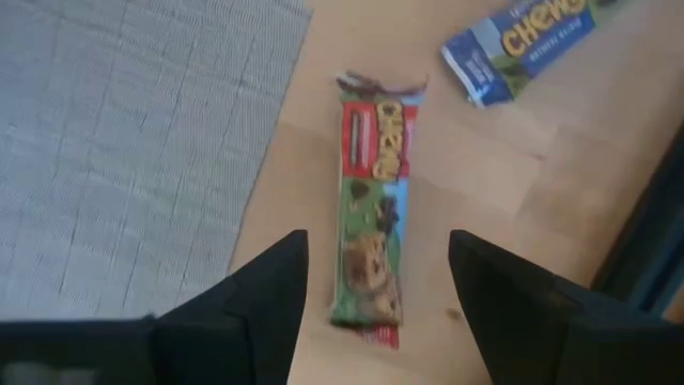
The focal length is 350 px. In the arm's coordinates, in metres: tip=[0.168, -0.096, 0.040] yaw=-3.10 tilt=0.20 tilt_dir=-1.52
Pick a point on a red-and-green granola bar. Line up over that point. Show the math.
Red-and-green granola bar: at (374, 219)
Going straight down, the gripper lands at: (367, 222)
Gap right in the image ≈ 0.003 m
Gap up in the image ≈ 0.001 m
Image right, in the arm's axes = (cos(yaw), sin(yaw)) = (cos(-3.10), sin(-3.10)) = (-0.999, -0.042)
Image up, in the arm's axes = (-sin(yaw), cos(yaw)) = (0.042, -0.999)
Move = gap right × image right + gap up × image up = 0.003 × (-0.999, -0.042) + 0.001 × (0.042, -0.999) = (-0.003, -0.001) m
New position = tip + move = (0.168, -0.096) + (-0.003, -0.001) = (0.165, -0.097) m
Length of the move = √((-0.003)² + (-0.001)²) = 0.003 m
Lined up to begin with (within 0.02 m)? 0.003 < 0.02, so yes
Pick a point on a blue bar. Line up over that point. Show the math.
Blue bar: at (521, 43)
Going straight down, the gripper lands at: (367, 222)
Gap right in the image ≈ 0.060 m
Gap up in the image ≈ 0.073 m
Image right, in the arm's axes = (cos(yaw), sin(yaw)) = (cos(-3.10), sin(-3.10)) = (-0.999, -0.042)
Image up, in the arm's axes = (-sin(yaw), cos(yaw)) = (0.042, -0.999)
Move = gap right × image right + gap up × image up = 0.060 × (-0.999, -0.042) + 0.073 × (0.042, -0.999) = (-0.057, -0.075) m
New position = tip + move = (0.168, -0.096) + (-0.057, -0.075) = (0.111, -0.171) m
Length of the move = √((-0.057)² + (-0.075)²) = 0.094 m
Lined up to begin with (within 0.02 m)? 0.094 ≥ 0.02, so no
